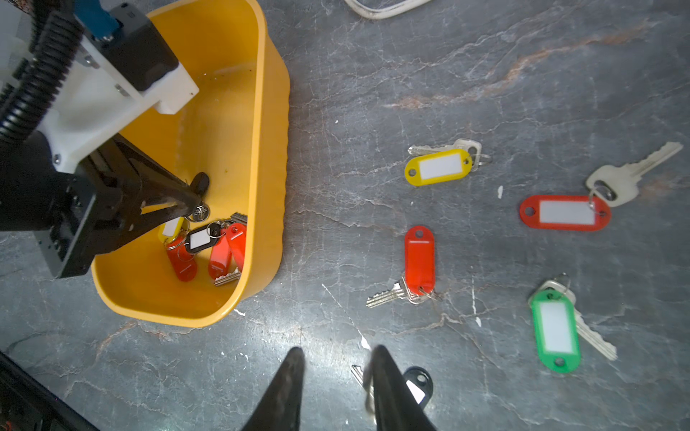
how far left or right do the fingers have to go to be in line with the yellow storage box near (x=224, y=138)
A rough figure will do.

12 centimetres left

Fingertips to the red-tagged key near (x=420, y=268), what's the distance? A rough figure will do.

approximately 11 centimetres

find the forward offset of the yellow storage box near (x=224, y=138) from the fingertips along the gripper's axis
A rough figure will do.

approximately 20 centimetres

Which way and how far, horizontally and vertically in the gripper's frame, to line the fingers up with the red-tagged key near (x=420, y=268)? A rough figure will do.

6 centimetres right, 3 centimetres down

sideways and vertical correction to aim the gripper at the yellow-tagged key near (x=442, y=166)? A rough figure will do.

8 centimetres right, 3 centimetres up

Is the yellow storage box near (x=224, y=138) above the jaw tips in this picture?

yes

